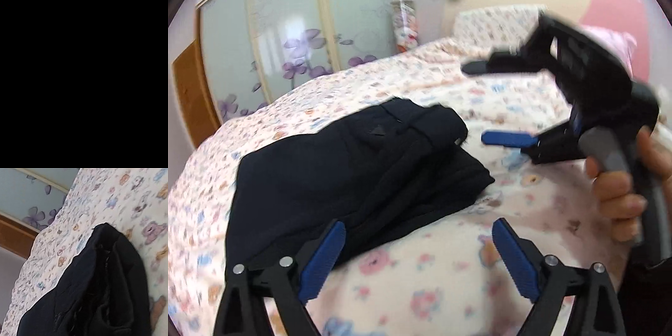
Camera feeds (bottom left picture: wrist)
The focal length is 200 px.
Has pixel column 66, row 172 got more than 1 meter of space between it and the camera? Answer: yep
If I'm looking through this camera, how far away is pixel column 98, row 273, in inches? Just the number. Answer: 7.5
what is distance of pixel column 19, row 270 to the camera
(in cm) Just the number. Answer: 343.5
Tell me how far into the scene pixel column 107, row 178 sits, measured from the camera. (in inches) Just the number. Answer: 23.0
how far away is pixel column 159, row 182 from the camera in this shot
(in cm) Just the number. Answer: 26.4
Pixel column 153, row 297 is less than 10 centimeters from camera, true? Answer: nope
